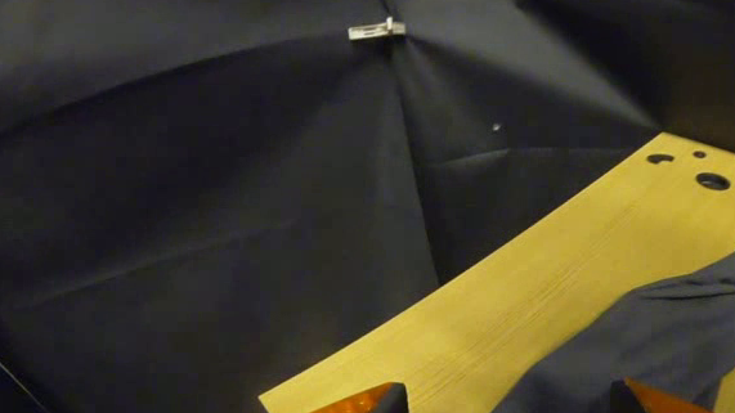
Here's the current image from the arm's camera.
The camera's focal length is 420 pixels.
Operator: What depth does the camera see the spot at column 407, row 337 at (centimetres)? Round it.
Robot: 34 centimeters
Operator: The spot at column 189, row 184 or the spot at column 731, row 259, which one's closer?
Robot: The spot at column 731, row 259
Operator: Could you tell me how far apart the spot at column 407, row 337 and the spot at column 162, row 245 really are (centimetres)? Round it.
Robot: 45 centimeters
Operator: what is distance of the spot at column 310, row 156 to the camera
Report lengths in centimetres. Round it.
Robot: 67 centimeters
